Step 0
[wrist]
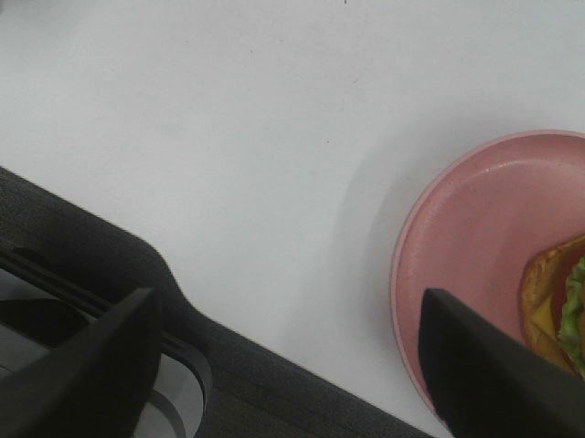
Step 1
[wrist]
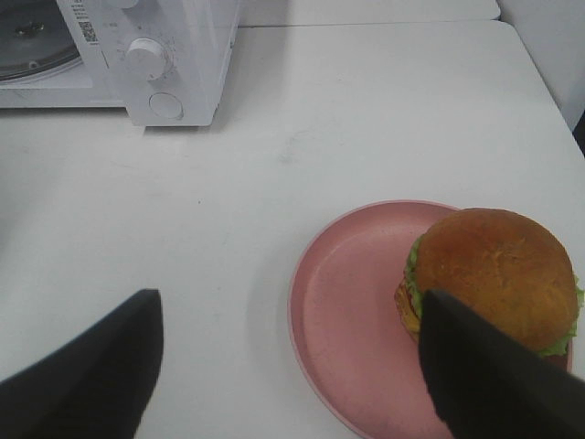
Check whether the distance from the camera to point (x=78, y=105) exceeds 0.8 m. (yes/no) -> No
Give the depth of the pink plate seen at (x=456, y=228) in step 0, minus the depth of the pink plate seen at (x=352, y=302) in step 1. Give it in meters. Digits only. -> -0.077
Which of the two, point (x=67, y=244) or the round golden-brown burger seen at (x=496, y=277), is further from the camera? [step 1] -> point (x=67, y=244)
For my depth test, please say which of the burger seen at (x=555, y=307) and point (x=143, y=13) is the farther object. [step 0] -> point (x=143, y=13)
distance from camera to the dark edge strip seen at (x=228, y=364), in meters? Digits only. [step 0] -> 0.813
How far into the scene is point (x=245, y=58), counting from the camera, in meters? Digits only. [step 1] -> 0.641
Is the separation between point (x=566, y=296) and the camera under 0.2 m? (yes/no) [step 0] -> No
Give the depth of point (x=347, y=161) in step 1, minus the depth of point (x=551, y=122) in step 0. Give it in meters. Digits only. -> 0.172
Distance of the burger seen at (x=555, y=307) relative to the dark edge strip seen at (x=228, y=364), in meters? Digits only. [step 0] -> 0.654
